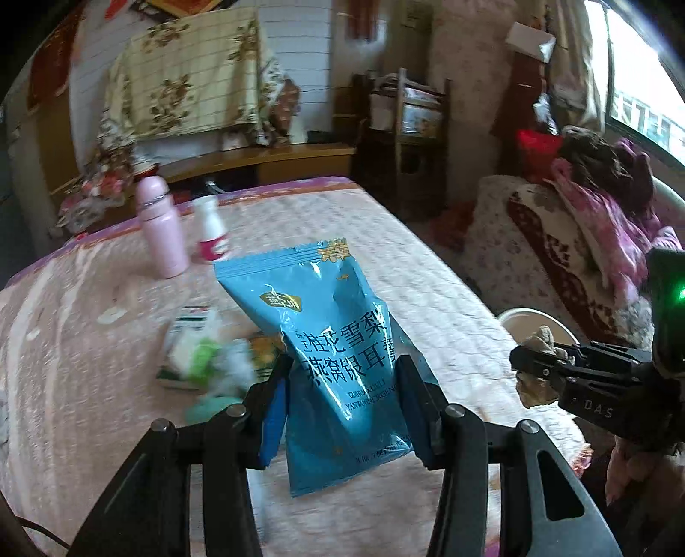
- viewer distance to the surface at (x=356, y=422): 3.9 inches
- the surface at (x=239, y=199) minus the pouch at (x=343, y=343) depth: 19.5 inches
- the surface at (x=330, y=281) z-depth: 5.2 inches
